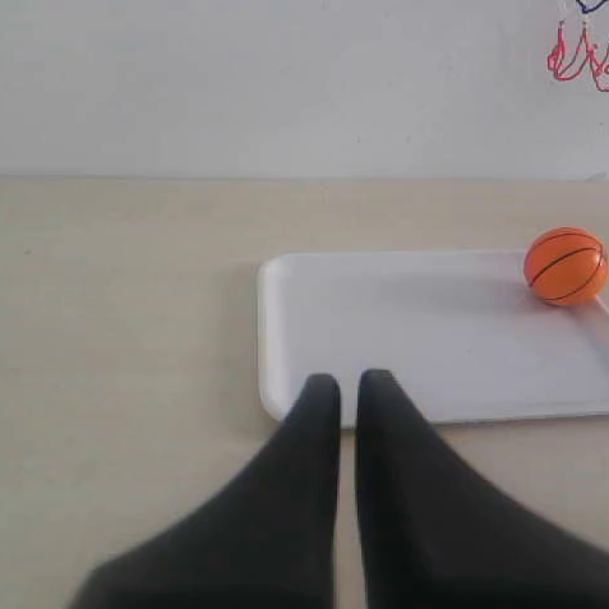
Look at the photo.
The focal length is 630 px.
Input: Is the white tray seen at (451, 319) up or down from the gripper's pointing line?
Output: It's down in the gripper's frame.
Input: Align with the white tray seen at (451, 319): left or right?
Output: Right for the white tray seen at (451, 319).
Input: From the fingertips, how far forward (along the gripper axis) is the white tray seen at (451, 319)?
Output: Around 326 mm to go.
